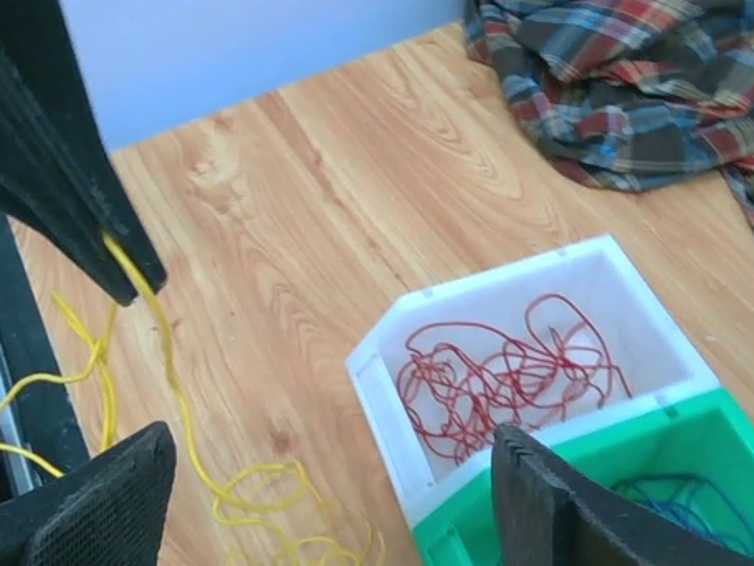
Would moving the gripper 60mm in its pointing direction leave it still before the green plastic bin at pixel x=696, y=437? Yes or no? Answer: yes
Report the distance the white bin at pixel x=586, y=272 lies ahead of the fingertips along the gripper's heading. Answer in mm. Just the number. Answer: 245
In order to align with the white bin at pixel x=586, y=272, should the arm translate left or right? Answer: right
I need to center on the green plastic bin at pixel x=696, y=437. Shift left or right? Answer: right
